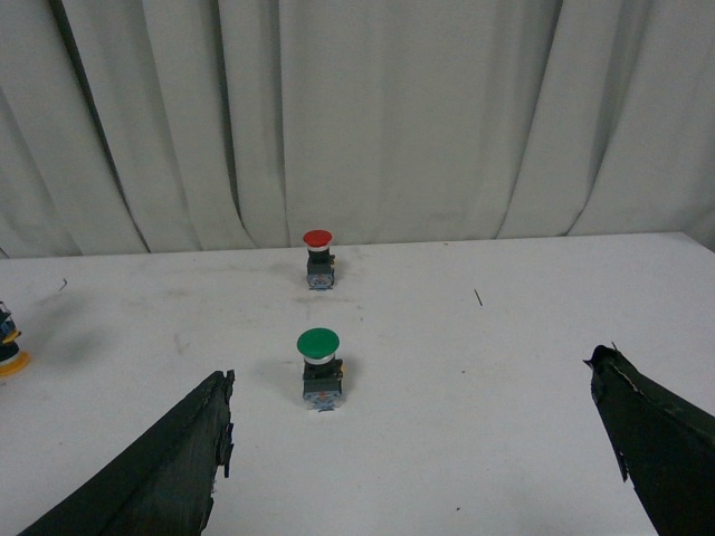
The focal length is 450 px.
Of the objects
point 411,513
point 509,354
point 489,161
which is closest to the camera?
point 411,513

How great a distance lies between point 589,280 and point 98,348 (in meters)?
0.636

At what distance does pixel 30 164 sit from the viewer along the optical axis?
2.039 feet

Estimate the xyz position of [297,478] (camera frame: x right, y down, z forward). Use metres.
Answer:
(-0.050, 0.170, 0.367)

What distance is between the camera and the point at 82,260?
2.305ft

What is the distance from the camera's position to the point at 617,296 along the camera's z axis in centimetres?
57.7

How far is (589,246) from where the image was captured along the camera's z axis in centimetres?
69.6

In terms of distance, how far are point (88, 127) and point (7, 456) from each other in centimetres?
41.2

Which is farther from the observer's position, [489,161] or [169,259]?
[169,259]

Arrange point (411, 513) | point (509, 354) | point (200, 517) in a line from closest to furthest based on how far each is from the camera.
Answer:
point (200, 517), point (411, 513), point (509, 354)

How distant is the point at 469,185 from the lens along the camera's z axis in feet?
2.141

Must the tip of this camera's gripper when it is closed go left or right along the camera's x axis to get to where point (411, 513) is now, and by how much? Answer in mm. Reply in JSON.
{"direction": "right", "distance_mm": 33}

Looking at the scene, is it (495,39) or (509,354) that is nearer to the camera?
(509,354)

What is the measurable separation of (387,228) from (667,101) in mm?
411

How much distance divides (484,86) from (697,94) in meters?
0.283

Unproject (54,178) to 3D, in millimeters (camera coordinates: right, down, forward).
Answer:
(-433, -135, 627)

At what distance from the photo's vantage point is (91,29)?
516mm

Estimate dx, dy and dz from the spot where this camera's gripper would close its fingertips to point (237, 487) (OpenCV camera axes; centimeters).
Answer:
(-10.7, 15.3, 26.1)

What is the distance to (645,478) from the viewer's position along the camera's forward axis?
8.5 centimetres

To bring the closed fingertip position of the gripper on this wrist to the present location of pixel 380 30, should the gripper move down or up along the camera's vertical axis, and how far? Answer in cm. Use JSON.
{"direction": "up", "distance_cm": 31.1}

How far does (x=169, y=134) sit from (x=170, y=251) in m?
0.198

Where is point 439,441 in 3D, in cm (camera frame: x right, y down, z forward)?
(7.2, 15.0, 39.3)

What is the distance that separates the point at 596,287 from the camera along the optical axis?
59.5cm

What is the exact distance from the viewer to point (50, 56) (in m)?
0.537

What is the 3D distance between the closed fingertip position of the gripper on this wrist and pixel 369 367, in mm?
384

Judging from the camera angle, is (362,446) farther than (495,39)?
No

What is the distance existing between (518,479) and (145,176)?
1.951 ft
